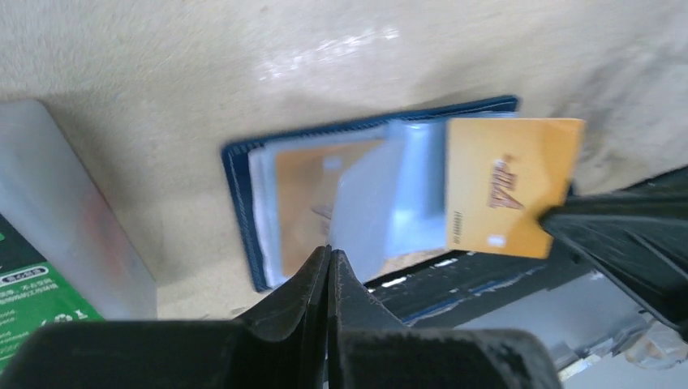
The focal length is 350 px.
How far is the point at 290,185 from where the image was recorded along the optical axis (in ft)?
0.569

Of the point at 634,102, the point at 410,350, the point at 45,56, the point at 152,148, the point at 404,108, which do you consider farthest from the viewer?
the point at 634,102

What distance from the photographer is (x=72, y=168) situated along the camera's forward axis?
0.399ft

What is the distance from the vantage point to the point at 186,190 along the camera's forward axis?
6.09 inches

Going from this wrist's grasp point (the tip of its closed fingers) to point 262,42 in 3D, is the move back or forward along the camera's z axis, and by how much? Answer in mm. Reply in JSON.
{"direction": "back", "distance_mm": 19}

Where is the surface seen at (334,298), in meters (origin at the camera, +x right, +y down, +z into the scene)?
(-0.004, 0.026, 0.089)

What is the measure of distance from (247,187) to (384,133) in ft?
0.237

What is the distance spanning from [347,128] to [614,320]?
0.672m

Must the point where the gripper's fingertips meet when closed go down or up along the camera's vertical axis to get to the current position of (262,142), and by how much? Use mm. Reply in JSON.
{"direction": "up", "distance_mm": 49}

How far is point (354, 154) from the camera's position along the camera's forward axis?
175 mm

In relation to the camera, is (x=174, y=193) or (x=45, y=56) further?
(x=174, y=193)

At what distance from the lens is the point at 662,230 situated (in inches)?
5.92

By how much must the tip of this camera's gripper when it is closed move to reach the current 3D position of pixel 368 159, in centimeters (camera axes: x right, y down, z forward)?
(1.8, -4.4, 3.0)

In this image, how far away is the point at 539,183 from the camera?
0.165 metres

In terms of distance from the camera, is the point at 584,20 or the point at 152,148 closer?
the point at 152,148

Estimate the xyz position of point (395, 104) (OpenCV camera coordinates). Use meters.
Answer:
(0.022, -0.045, 0.169)

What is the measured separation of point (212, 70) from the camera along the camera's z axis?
129 mm

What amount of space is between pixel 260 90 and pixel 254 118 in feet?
0.041

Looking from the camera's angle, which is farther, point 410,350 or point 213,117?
point 213,117

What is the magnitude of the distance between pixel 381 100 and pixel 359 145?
2.4 centimetres

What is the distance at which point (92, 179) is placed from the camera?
0.447 ft

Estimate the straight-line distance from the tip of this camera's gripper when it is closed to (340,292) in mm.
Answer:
55

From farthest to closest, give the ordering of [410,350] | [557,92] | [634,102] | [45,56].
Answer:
[634,102]
[557,92]
[45,56]
[410,350]

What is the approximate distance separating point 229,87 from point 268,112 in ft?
0.062

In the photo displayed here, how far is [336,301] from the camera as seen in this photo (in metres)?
0.087

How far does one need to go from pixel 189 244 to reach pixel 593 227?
0.640 ft

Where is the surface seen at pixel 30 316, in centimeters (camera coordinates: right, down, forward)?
(-10.6, 3.9, 11.4)
